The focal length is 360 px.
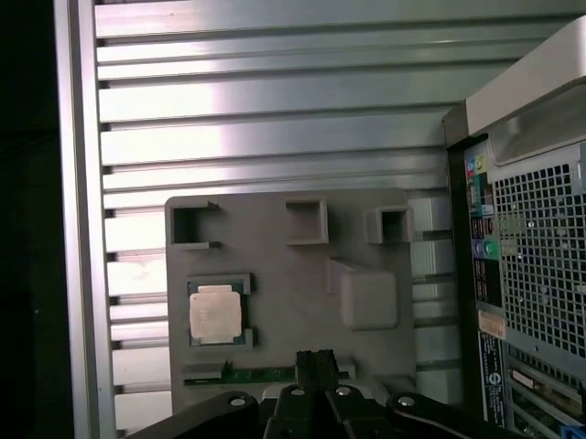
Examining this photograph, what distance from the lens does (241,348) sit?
30.8 cm

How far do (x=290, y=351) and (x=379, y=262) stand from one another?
112 mm

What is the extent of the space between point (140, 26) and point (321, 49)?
17.0 cm

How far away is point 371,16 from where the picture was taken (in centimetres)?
33.7

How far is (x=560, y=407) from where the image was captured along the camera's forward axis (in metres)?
0.24

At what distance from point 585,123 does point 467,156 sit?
0.12m

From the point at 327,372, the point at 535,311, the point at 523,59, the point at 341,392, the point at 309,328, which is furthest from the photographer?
the point at 309,328

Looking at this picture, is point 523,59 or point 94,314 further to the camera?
point 94,314

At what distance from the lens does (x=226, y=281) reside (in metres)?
0.31

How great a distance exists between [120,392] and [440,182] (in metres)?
0.35

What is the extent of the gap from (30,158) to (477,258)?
131.4cm

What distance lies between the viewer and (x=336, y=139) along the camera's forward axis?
333 mm

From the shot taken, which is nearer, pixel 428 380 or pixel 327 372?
pixel 327 372

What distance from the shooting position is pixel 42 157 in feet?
3.74

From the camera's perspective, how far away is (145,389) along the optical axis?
32.4cm

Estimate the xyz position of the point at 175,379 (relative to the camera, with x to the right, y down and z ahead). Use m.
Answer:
(-0.103, 0.136, 0.317)

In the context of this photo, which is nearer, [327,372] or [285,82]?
[327,372]

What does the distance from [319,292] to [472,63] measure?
10.13 inches

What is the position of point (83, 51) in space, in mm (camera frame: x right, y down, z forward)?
(-192, -160, 331)

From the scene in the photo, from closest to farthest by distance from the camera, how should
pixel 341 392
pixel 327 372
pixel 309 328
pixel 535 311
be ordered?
1. pixel 341 392
2. pixel 327 372
3. pixel 535 311
4. pixel 309 328

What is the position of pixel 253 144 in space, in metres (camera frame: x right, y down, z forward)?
(-0.035, -0.073, 0.332)

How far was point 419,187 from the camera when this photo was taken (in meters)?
0.33

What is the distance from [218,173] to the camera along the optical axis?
331 mm
